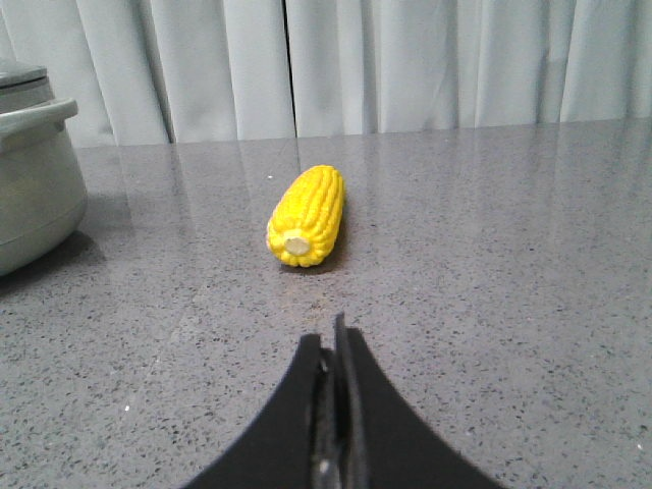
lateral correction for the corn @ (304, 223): left
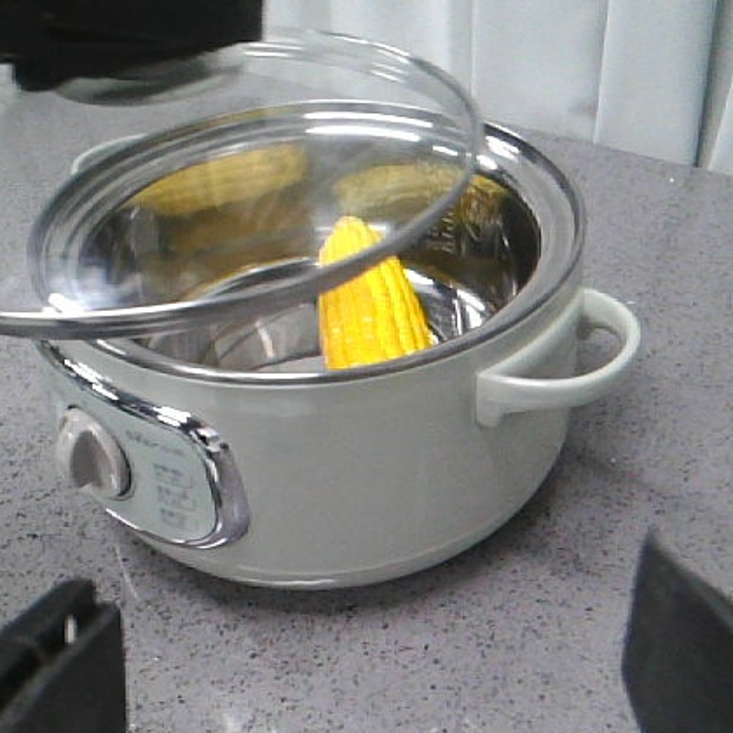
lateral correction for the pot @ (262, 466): left
